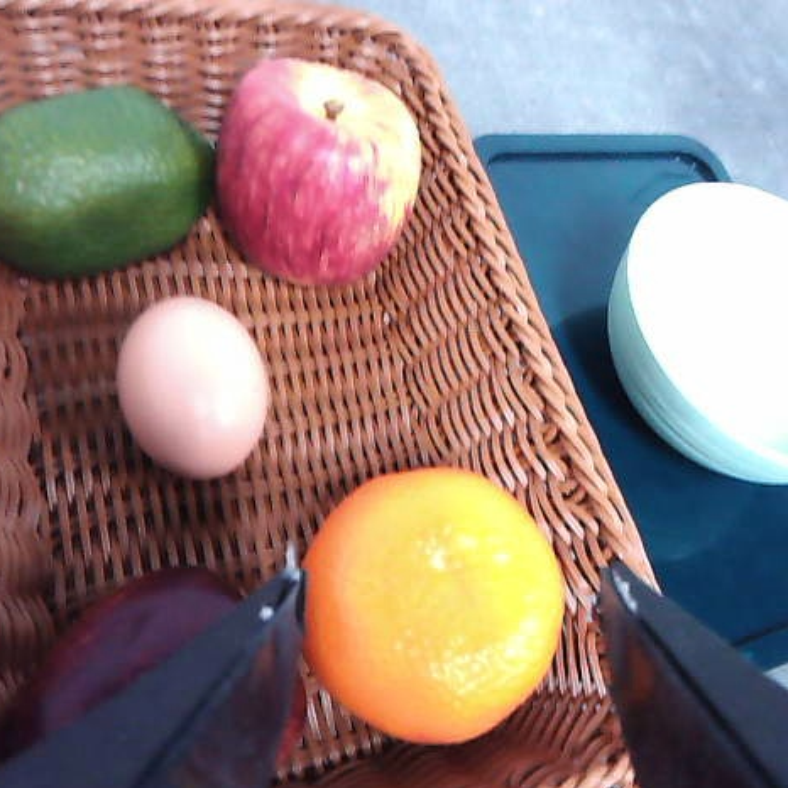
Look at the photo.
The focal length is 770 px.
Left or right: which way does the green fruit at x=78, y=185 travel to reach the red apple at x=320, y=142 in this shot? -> Right.
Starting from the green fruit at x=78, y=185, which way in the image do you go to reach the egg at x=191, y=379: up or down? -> Down.
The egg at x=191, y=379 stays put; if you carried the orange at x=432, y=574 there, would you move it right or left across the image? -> Left.
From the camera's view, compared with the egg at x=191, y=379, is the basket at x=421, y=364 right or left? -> Right.
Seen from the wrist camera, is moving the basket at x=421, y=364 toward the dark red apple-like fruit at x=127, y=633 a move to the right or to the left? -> Left.
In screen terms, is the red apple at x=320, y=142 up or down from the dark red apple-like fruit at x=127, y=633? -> Up.
